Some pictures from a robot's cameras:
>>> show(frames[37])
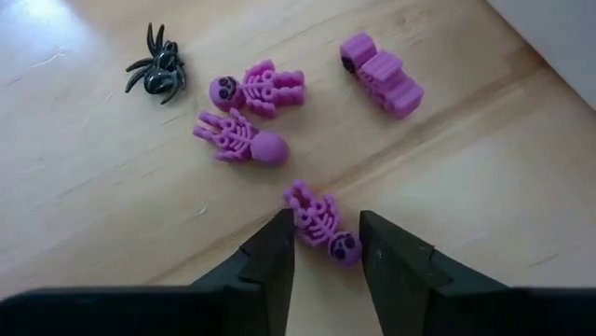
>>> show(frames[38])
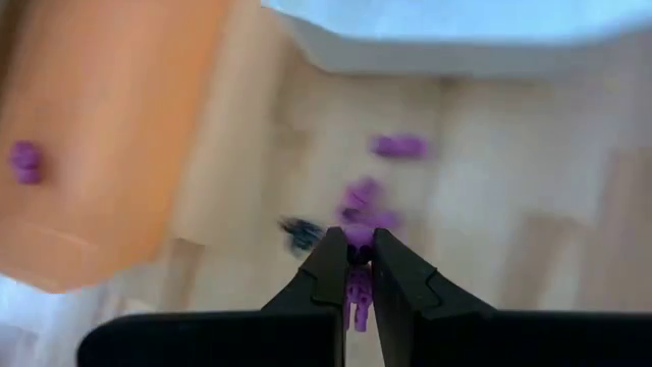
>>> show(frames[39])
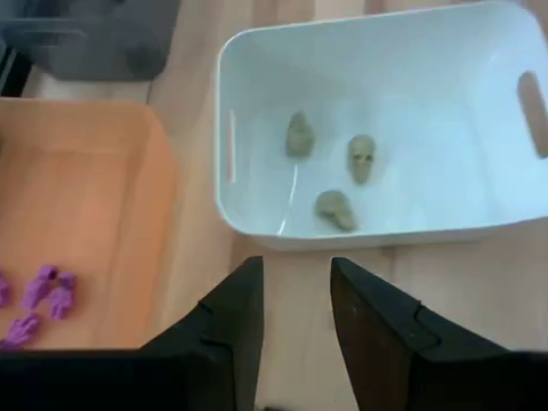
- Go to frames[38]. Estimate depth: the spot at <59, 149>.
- 25.7 centimetres
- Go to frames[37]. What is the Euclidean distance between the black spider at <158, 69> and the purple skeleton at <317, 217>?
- 8.5 centimetres
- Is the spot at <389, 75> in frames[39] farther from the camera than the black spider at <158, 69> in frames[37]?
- yes
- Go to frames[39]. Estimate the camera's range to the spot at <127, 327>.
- 26.4 centimetres
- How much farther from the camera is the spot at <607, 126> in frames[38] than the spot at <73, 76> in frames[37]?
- 7.3 centimetres
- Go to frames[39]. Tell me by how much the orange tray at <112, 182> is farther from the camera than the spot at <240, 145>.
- 4.2 centimetres
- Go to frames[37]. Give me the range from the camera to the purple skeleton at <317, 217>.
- 10.6 centimetres
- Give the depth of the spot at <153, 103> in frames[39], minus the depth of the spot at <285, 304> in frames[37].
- 25.0 centimetres
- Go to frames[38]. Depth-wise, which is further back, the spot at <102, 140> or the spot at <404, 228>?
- the spot at <102, 140>
